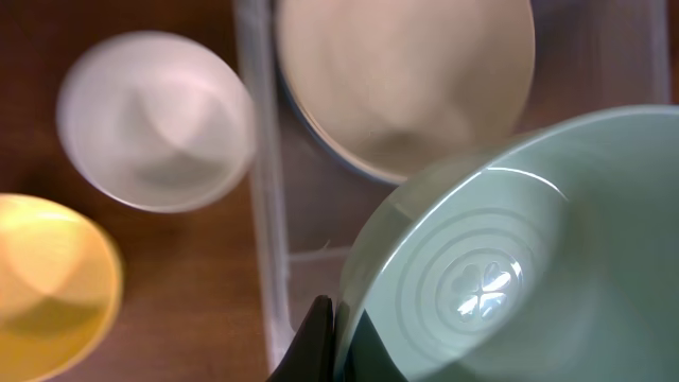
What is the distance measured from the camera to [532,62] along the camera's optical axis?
277 mm

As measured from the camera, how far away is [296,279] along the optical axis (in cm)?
30.4

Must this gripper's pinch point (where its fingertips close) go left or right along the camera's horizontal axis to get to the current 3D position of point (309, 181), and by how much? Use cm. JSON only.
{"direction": "left", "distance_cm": 2.7}

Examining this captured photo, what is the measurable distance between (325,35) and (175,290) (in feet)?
0.79

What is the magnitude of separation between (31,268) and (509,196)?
0.32 metres

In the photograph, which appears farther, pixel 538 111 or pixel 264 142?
pixel 538 111

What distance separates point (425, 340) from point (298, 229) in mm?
183

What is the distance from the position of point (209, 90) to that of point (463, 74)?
22.1 centimetres

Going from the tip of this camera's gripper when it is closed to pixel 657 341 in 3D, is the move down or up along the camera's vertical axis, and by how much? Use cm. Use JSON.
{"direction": "down", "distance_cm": 2.3}

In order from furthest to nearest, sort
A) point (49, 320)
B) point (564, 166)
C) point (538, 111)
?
point (538, 111)
point (49, 320)
point (564, 166)

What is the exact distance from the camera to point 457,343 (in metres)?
0.14

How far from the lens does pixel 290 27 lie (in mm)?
231

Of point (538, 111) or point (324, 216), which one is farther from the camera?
point (538, 111)

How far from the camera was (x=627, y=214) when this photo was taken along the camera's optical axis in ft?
0.43

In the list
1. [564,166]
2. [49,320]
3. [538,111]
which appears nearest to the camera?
[564,166]

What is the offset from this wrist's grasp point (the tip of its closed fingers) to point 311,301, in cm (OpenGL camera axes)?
(-2.5, -6.4, -21.2)

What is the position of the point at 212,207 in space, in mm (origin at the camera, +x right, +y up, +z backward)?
(-106, -13, -286)

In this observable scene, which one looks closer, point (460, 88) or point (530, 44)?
point (530, 44)

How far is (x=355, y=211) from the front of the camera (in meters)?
0.32

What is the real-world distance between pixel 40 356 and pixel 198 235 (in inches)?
5.15

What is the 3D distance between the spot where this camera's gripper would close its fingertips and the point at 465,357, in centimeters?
7.9

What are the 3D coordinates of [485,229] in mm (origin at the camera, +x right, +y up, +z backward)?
(56, -15, -133)

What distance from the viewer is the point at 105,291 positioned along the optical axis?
0.27m

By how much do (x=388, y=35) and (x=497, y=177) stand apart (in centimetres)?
21.1

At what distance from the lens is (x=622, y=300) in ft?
0.45

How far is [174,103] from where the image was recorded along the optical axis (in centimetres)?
27.8

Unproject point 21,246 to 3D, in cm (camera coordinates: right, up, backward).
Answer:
(-23.4, -4.0, -25.1)
